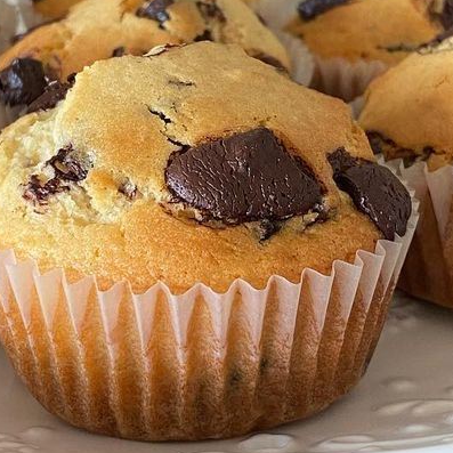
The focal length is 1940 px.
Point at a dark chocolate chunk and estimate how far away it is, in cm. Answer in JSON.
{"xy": [244, 178], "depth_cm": 32.2}
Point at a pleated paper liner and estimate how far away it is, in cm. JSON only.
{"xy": [183, 344], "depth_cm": 32.0}
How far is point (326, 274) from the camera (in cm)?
32.1
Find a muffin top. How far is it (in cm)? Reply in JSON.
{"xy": [185, 175], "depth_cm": 32.3}
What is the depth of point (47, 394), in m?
0.326
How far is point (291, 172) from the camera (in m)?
0.325
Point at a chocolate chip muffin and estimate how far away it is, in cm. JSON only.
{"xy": [187, 247], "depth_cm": 32.0}
